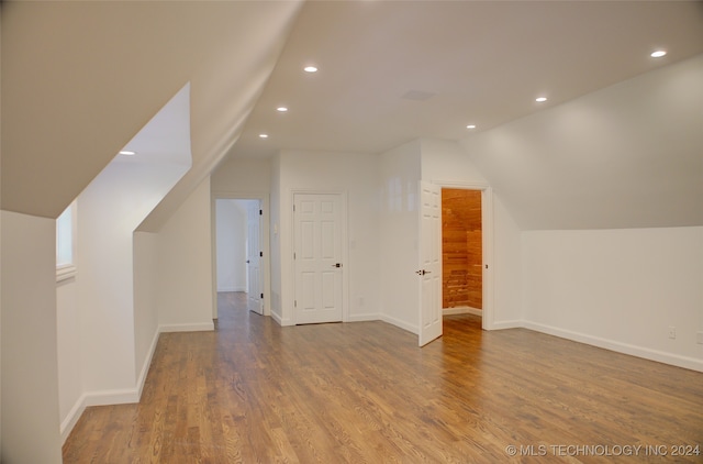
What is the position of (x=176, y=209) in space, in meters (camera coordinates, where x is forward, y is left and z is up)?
(5.83, 2.33, 0.30)

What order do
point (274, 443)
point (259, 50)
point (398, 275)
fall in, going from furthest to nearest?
point (398, 275) > point (274, 443) > point (259, 50)

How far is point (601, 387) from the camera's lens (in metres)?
3.94

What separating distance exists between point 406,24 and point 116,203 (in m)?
2.59

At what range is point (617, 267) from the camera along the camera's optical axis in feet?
17.1

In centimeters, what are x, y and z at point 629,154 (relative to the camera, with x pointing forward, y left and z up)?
(433, -275, 76)

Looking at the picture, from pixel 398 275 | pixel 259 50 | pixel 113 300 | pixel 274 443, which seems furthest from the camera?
pixel 398 275

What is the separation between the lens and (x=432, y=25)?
9.23ft

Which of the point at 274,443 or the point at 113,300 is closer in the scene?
the point at 274,443

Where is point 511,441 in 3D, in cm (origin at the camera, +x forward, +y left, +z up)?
(292, -106, -139)

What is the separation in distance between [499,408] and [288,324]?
3946mm

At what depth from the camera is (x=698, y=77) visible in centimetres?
341

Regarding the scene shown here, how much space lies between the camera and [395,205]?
6719 millimetres

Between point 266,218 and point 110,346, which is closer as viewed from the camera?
point 110,346

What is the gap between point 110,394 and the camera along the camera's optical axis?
364 centimetres

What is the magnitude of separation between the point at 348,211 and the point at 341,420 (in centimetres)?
421

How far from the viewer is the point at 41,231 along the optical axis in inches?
57.9

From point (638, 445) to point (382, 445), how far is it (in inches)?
65.0

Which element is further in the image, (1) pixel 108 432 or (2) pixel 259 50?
(1) pixel 108 432

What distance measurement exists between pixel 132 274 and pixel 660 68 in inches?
183

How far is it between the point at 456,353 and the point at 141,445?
3.47 metres

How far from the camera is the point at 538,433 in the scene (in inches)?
119

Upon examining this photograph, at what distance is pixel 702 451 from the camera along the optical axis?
2.74 m
